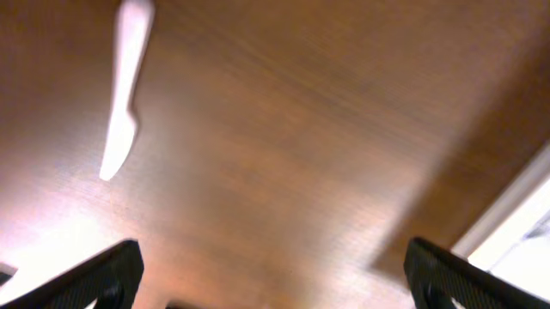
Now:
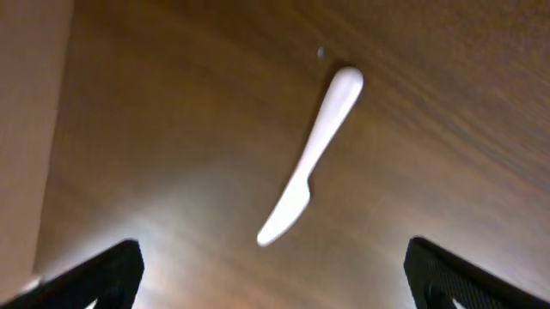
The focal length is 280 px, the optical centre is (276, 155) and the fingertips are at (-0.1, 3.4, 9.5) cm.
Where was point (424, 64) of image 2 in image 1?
out of view
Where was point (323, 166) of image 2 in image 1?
[140, 93]
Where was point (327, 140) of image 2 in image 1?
[134, 67]
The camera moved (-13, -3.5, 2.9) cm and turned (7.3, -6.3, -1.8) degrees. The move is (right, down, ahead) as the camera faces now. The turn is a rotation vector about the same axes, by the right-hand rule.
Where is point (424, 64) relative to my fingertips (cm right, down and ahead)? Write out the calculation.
In image 1: out of view, so can't triangulate
Estimated depth ≈ 19.5 cm
Right of the camera = (x − centre x) × depth / focal length = (424 − 276) × 19.5 / 280 = 10.3 cm
Down from the camera = (y − centre y) × depth / focal length = (64 − 155) × 19.5 / 280 = -6.3 cm
From the fingertips = (right, down, depth) − fingertips = (10.3, -6.3, 19.5) − (-0.1, 3.4, 9.5) = (10.4, -9.7, 10.0) cm
Is that point where the fingertips would close? no
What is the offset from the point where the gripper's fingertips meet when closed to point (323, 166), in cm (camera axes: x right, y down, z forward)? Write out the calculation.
In image 1: (140, 93)
Lens distortion: small
Without the rotation = (140, 93) rotated by (-7.3, 6.3, 1.8) degrees = (180, 128)
Parallax in x = 180 − 323 = -143 px
Pixels from centre = 180 − 276 = -96 px
Depth = (focal length × move right − pixels from centre × move ahead) / parallax = (280 × (-13) − (-96) × 2.9) / (-143) = (-3640 − (-278.4)) / (-143) = -3361.6 / (-143) = 23.5 cm
Right of the camera = (x − centre x) × depth / focal length = (323 − 276) × 23.5 / 280 = 3.9 cm
Down from the camera = (y − centre y) × depth / focal length = (166 − 155) × 23.5 / 280 = 0.9 cm
From the fingertips = (right, down, depth) − fingertips = (3.9, 0.9, 23.5) − (-0.1, 3.4, 9.5) = (4.0, -2.5, 14.0) cm
Is that point where the fingertips would close? no
